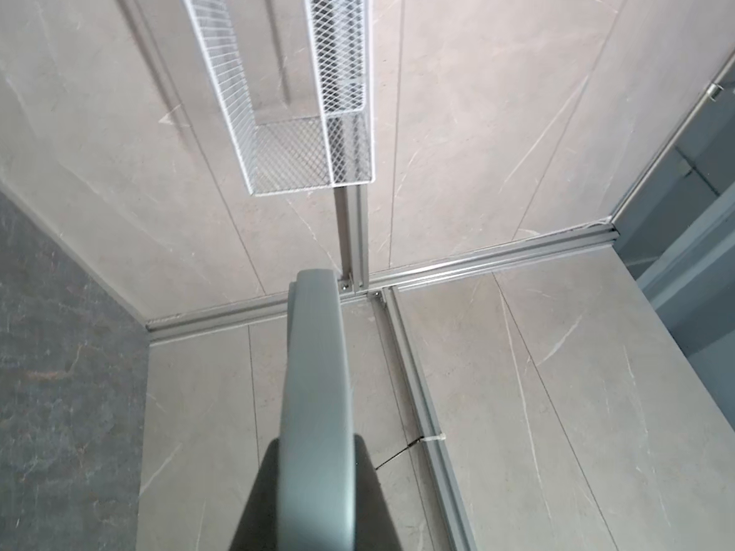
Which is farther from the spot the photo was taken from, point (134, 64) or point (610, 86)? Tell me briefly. Out of point (134, 64) and point (610, 86), the one further from the camera is point (610, 86).
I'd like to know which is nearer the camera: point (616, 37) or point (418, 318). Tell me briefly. Out of point (616, 37) and point (418, 318), closest to the camera is point (616, 37).
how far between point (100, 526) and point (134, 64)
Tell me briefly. Straight-line distance, point (100, 526) to point (134, 64): 537 millimetres.
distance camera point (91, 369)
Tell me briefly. Relative to the camera, point (91, 369) sits at a depth of 561 millimetres.
